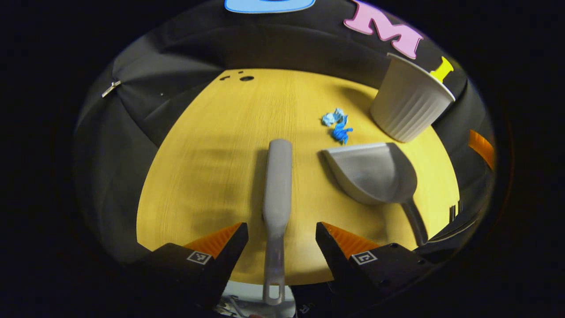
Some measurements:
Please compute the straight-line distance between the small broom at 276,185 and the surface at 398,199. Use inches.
9.2

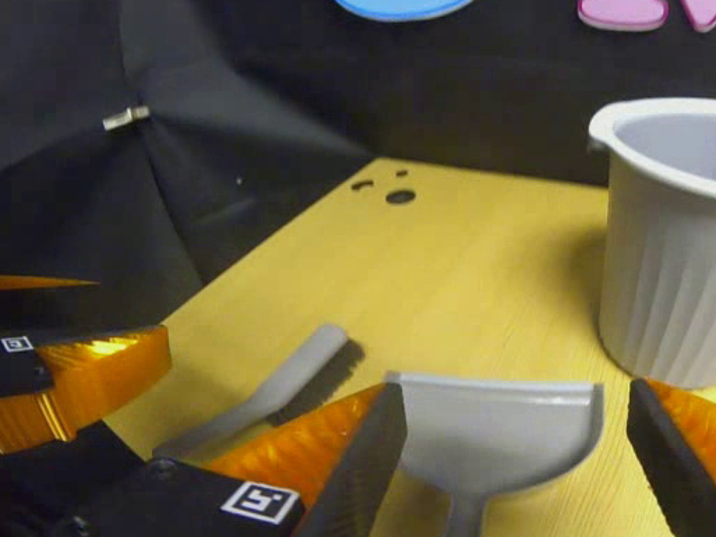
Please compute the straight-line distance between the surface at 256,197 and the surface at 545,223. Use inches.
24.0

